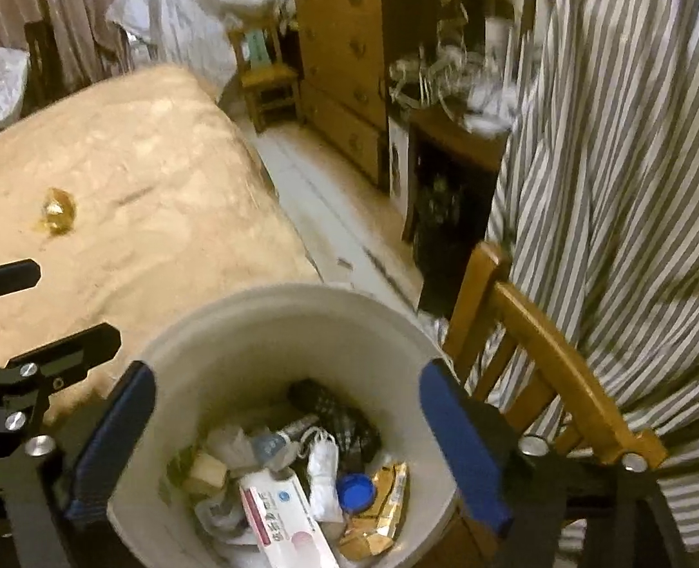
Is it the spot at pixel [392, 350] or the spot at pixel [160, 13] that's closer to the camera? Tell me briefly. The spot at pixel [392, 350] sits closer.
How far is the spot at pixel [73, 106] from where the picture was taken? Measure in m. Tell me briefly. 1.011 meters.
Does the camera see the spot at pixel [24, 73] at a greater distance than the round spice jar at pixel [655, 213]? The camera can't see the round spice jar from here.
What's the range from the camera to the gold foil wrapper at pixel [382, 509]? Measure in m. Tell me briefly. Roughly 0.334 meters.
